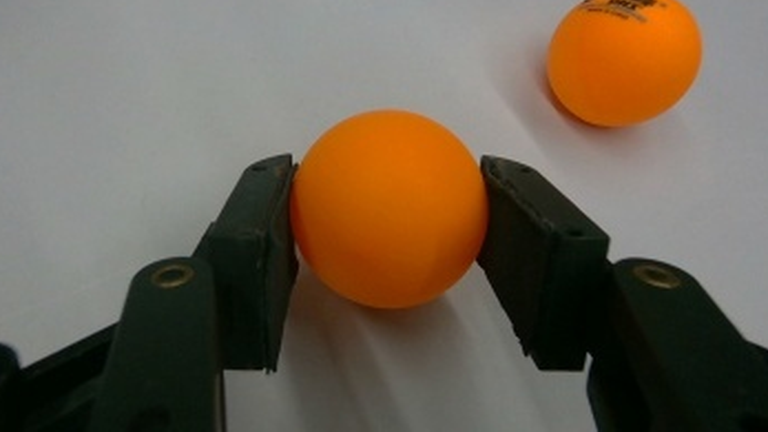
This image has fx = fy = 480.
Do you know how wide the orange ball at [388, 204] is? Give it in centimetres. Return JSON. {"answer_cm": 3.2}
